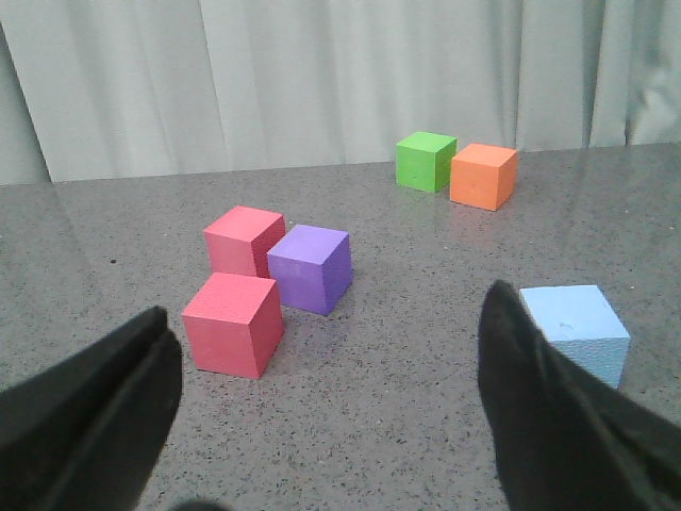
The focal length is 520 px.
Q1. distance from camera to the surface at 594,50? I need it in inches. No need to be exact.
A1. That's 28 in.

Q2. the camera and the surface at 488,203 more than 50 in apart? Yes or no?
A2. no

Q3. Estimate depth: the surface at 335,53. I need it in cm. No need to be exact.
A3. Its depth is about 74 cm.

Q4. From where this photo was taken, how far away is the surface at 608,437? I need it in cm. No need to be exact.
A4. 7 cm.

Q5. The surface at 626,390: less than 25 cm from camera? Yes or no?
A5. no

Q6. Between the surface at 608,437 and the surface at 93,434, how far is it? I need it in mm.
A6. Approximately 73 mm.

